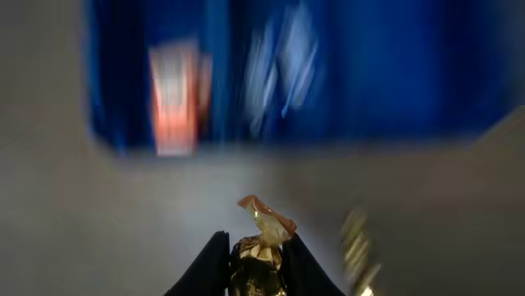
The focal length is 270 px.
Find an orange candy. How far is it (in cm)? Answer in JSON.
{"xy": [175, 94], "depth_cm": 21.2}
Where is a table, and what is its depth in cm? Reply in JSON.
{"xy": [49, 215], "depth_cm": 25.4}
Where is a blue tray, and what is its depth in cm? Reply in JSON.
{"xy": [370, 82], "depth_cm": 22.8}
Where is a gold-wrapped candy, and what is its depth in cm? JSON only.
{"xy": [264, 221], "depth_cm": 9.3}
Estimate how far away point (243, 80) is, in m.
0.219
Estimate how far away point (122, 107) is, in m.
0.211
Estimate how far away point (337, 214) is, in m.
0.245
